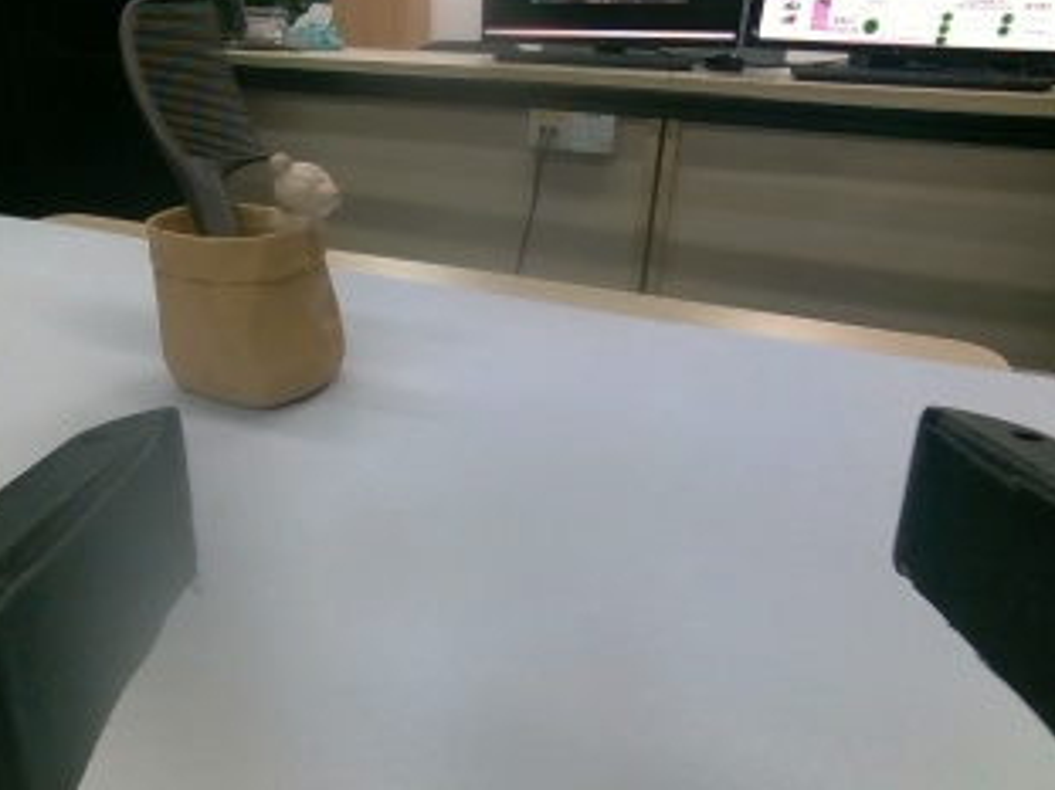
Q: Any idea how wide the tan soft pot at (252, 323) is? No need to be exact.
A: Around 3 in.
